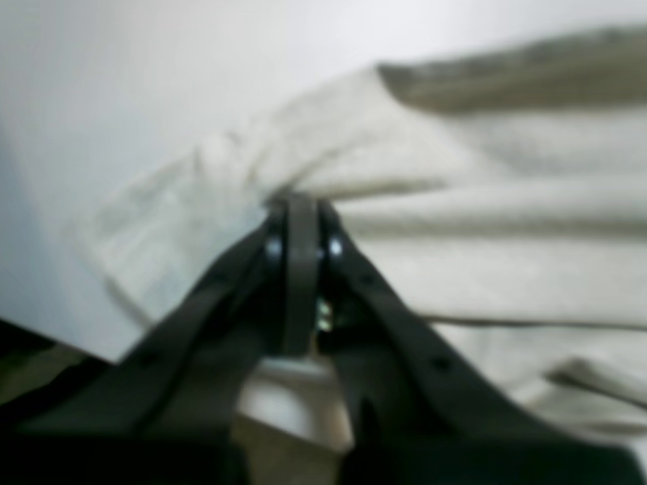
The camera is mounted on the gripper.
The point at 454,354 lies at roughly 6.7 centimetres from the camera.
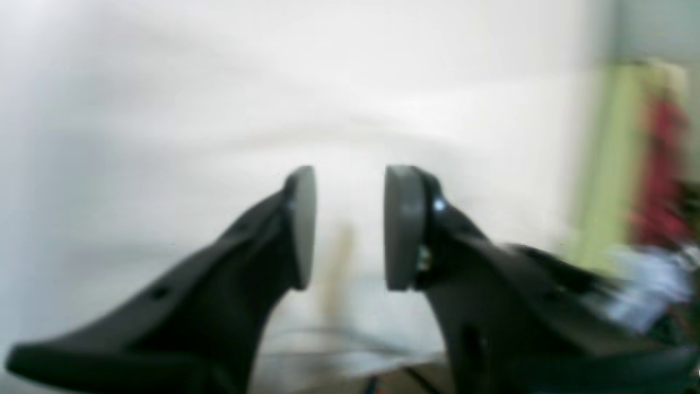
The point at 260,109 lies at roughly 17.8 centimetres from the camera.
